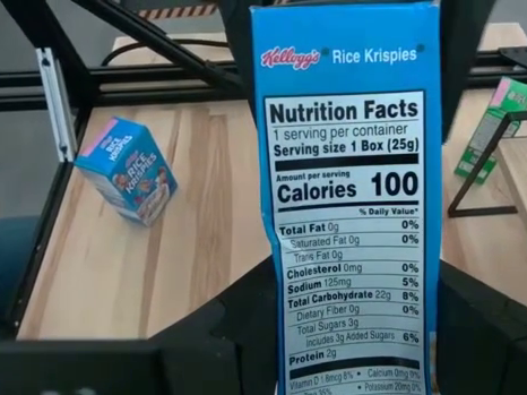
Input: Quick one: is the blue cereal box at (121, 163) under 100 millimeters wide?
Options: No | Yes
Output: Yes
